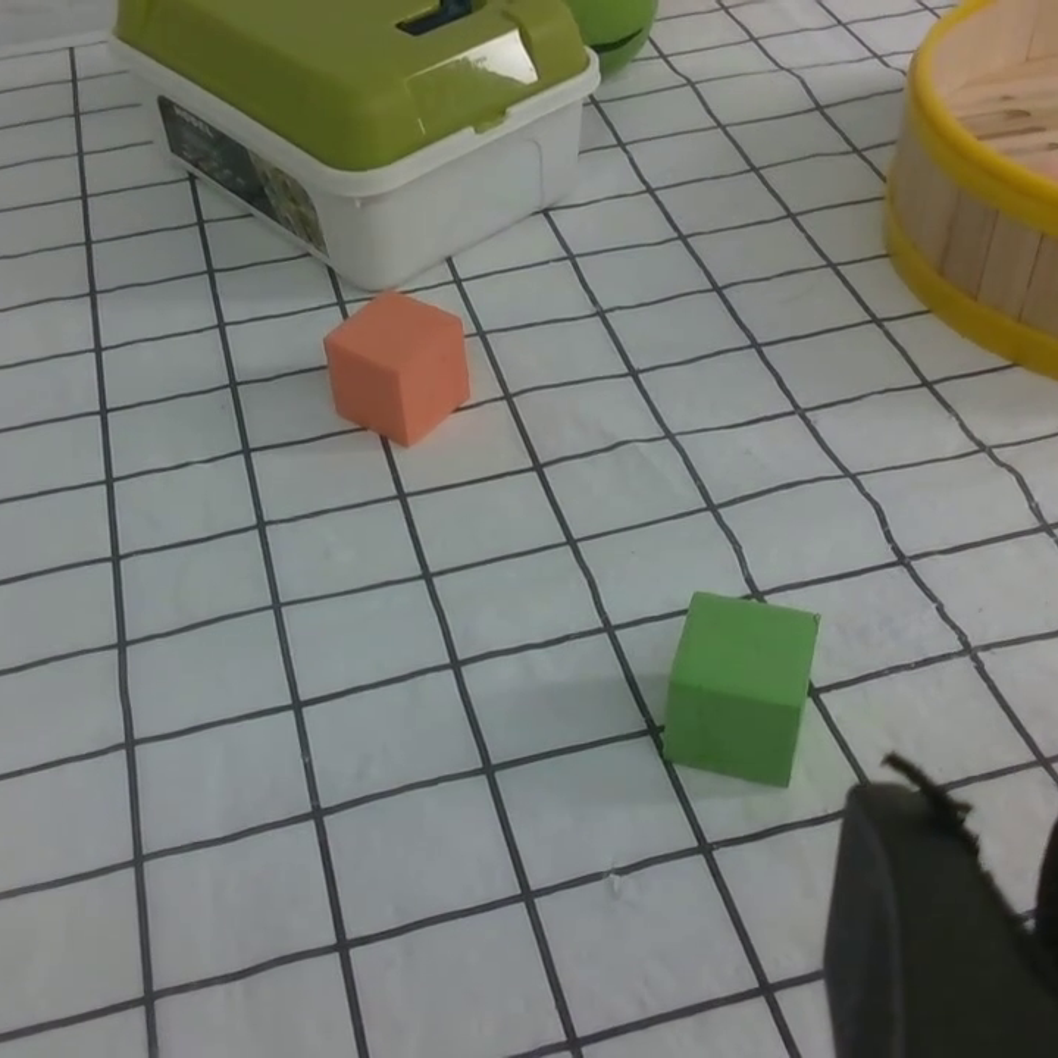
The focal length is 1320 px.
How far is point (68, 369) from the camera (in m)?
0.515
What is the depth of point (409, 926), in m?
0.333
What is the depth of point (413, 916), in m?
0.335
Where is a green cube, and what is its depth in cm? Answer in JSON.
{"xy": [745, 644], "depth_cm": 34.7}
